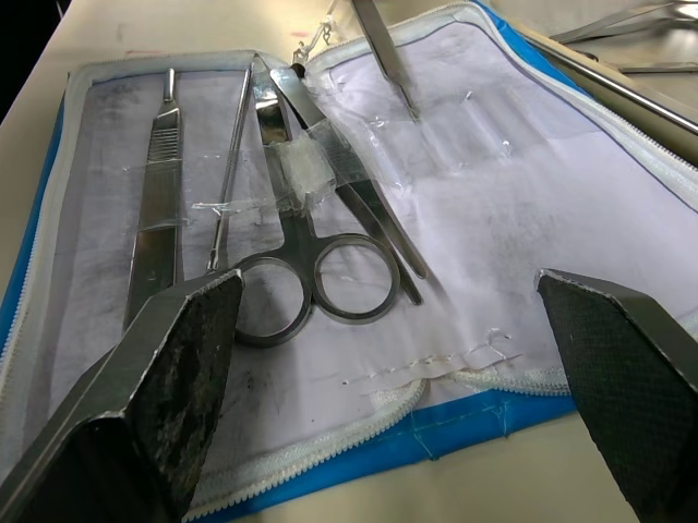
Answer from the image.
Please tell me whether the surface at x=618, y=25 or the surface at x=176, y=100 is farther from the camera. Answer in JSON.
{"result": "surface at x=618, y=25"}

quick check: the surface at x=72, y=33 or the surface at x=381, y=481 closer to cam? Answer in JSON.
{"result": "surface at x=381, y=481"}

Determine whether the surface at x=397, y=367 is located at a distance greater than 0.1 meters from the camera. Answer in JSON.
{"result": false}

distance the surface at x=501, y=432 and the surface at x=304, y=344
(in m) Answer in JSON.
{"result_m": 0.04}

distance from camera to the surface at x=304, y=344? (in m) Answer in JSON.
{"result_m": 0.09}

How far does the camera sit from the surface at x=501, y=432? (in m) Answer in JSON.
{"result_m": 0.08}

